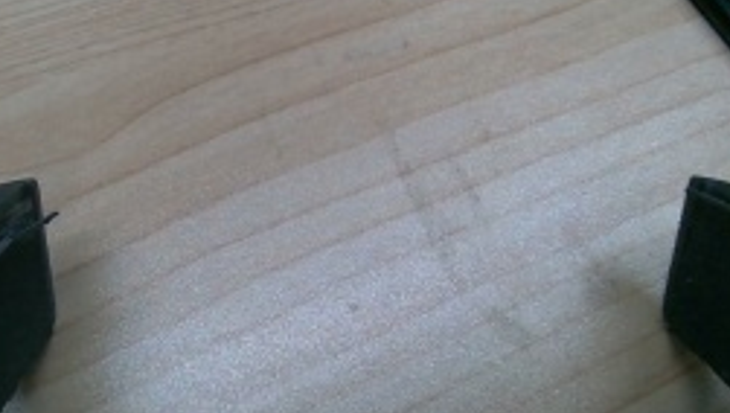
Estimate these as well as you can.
the point at (x=257, y=13) camera range ... 12.4 centimetres
the point at (x=618, y=274) camera distance ... 11.1 centimetres
the point at (x=612, y=350) camera range ... 10.7 centimetres
the point at (x=716, y=277) camera depth ... 8.2 centimetres
the point at (x=522, y=219) depth from viewpoint ... 11.3 centimetres
